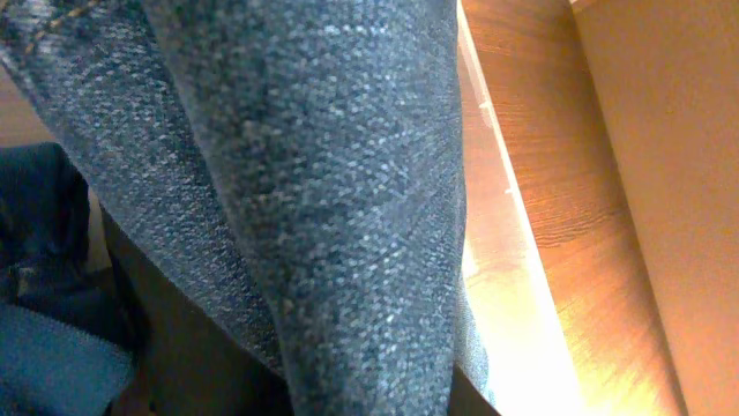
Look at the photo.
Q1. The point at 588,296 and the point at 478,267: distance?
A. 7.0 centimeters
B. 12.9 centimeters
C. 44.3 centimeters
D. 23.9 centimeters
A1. D. 23.9 centimeters

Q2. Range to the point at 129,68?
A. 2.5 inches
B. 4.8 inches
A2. A. 2.5 inches

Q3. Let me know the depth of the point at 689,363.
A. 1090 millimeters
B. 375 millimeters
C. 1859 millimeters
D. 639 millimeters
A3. D. 639 millimeters

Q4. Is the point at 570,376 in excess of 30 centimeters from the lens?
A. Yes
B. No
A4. A. Yes

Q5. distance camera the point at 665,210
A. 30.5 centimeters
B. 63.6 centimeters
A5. B. 63.6 centimeters

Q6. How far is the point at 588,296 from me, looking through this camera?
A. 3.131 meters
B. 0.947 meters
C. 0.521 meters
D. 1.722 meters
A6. C. 0.521 meters

